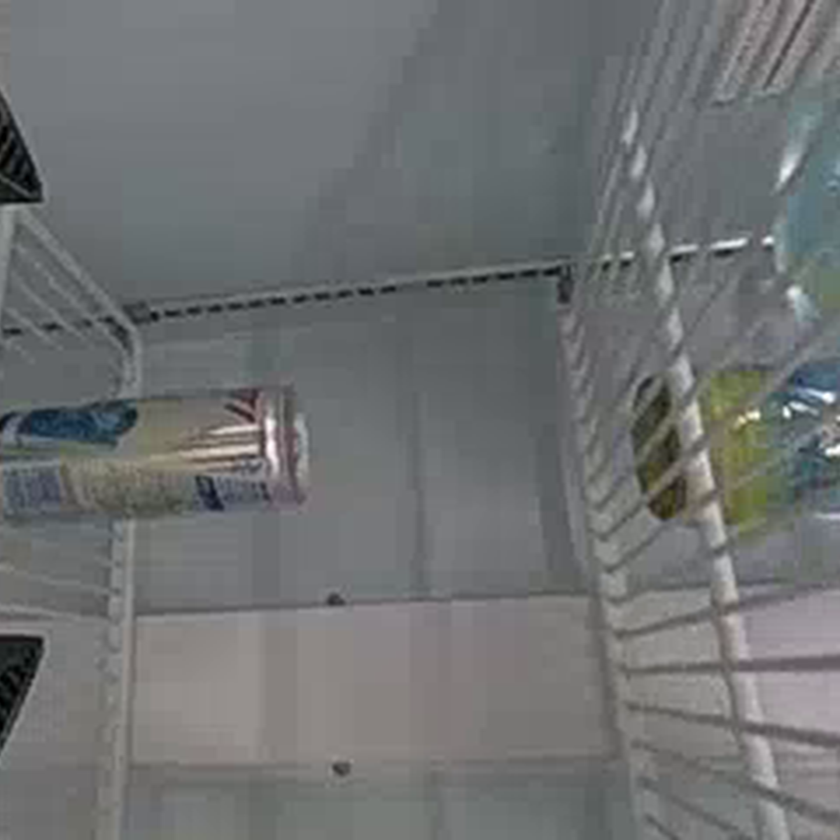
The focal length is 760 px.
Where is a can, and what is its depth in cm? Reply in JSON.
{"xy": [173, 453], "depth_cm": 30.8}
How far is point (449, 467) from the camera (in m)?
0.470
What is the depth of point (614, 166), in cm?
32.8
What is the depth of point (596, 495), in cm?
41.1
